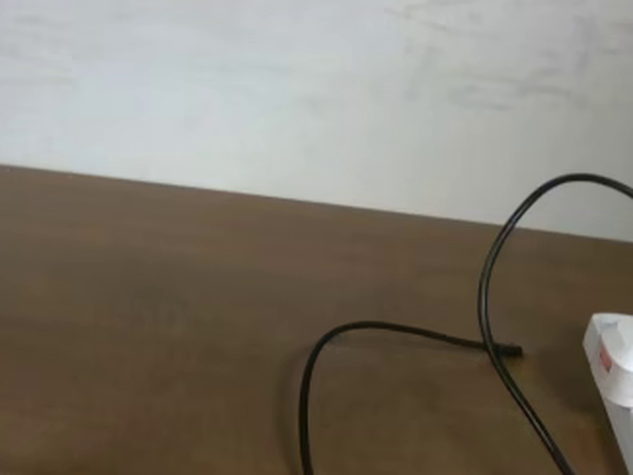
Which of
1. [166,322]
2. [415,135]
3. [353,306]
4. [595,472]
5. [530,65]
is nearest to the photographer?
[595,472]

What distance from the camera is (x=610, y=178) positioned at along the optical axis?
58.5 centimetres

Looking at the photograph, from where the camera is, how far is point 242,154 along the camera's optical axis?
0.623 m

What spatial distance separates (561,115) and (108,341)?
0.426m

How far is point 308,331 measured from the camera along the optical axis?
0.433 metres

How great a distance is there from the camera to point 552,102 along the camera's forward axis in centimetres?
56.4

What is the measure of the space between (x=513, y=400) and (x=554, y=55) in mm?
314

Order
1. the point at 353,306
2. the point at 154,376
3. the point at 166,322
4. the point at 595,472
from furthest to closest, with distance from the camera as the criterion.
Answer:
1. the point at 353,306
2. the point at 166,322
3. the point at 154,376
4. the point at 595,472

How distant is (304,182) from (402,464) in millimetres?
350

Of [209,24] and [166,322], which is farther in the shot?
[209,24]

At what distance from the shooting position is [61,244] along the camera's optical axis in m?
0.519

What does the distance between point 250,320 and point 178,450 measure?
5.11 inches

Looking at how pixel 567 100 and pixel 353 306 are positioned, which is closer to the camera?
pixel 353 306

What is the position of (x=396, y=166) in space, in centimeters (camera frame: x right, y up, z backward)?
(7.6, 6.7, -60.7)

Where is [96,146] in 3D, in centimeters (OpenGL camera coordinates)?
(-22.0, 9.0, -63.9)

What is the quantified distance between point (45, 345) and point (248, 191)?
0.286 meters

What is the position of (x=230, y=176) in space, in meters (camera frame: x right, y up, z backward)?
(-0.085, 0.060, -0.634)

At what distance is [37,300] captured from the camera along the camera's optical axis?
0.442m

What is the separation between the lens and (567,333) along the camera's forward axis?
1.492ft

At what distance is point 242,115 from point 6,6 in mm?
235

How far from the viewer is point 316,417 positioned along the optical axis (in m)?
0.356

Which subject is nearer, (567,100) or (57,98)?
(567,100)

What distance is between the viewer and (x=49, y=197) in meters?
0.595
